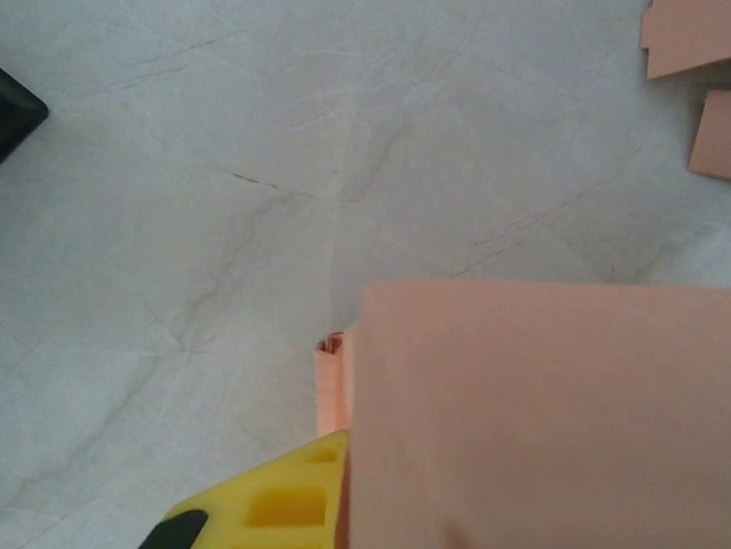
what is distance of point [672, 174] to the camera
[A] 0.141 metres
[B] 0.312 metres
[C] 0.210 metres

C

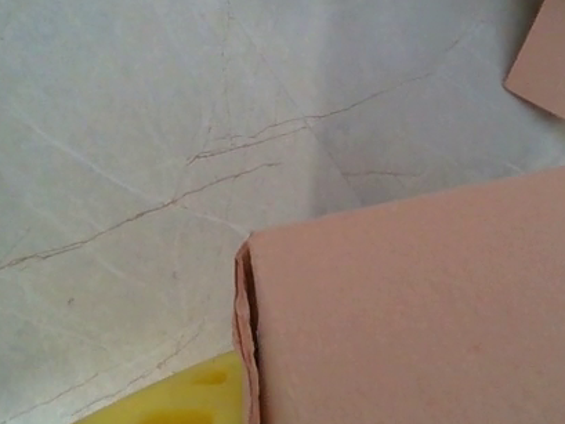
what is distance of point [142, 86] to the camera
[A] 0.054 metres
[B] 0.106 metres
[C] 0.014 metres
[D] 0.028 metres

B

